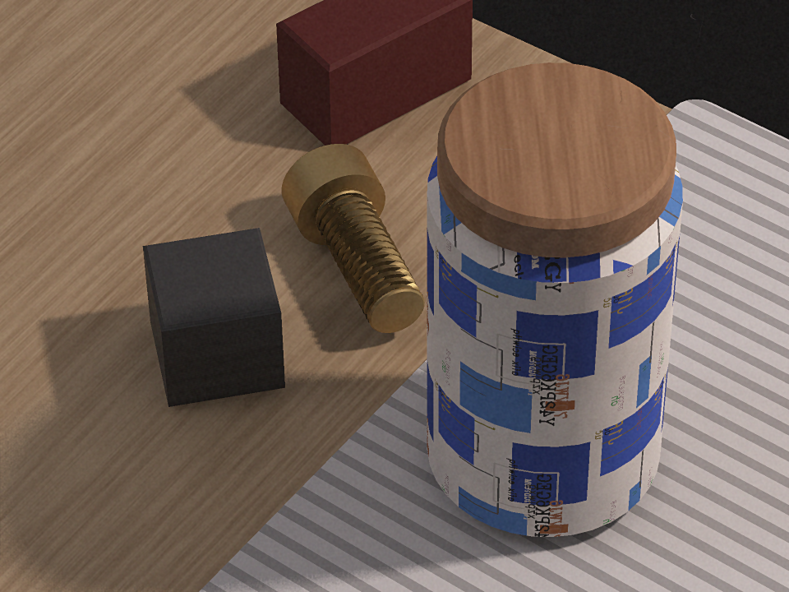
Which one is closer to the lens, the jar or the bolt, in this image? -> the jar
How much jaw opening does the jar require? -> roughly 7 centimetres
